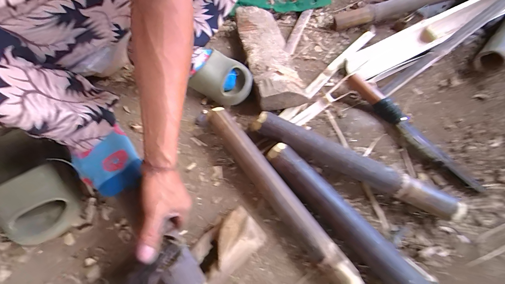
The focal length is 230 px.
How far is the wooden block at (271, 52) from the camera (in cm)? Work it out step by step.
Edges: (255, 6), (286, 108)
Actual size ≈ 24.9 cm
Apparent size = √((286 - 255)² + (108 - 6)²) = 107 px
Depth = focal length × actual size / apparent size = 230 × 24.9 / 107 = 53.5 cm
